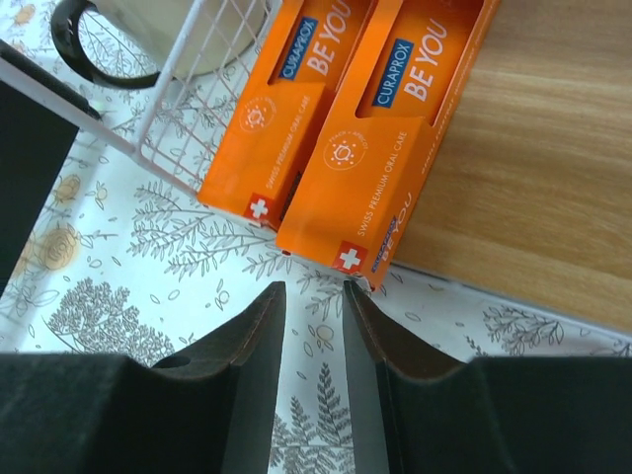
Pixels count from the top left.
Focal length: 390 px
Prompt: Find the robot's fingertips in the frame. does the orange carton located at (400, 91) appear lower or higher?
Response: The orange carton located at (400, 91) is higher in the frame.

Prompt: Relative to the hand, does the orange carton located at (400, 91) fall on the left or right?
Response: Relative to the gripper, the orange carton located at (400, 91) is on the right.

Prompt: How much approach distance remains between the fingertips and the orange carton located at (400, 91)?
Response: The approach-axis offset between the TCP and the orange carton located at (400, 91) is 5.9 centimetres.

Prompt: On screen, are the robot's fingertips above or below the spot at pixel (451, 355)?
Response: The robot's fingertips appear above the spot at pixel (451, 355) in the photo.

